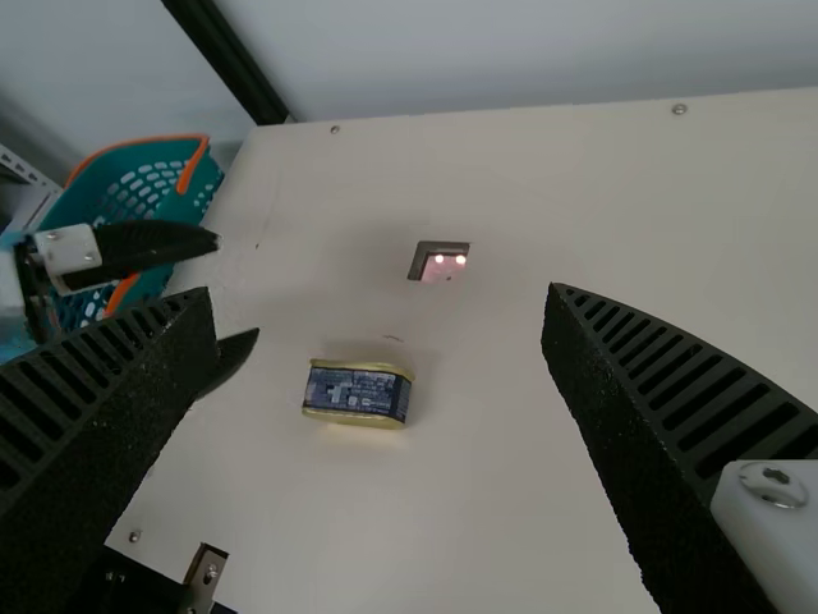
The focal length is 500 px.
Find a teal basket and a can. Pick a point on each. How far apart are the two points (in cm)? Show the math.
Teal basket: pixel (160, 178), depth ≈ 86.7 cm
Can: pixel (348, 393), depth ≈ 44.9 cm
Offset across the image ≈ 48.3 cm
Depth offset = 86.7 - 44.9 = 41.8 cm
Total distance = sqrt(offset across the image^2 + depth offset^2) = sqrt(48.3^2 + 41.8^2) = 63.9 cm
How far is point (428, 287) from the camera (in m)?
0.535
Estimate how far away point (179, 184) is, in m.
0.685
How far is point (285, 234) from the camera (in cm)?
65.2
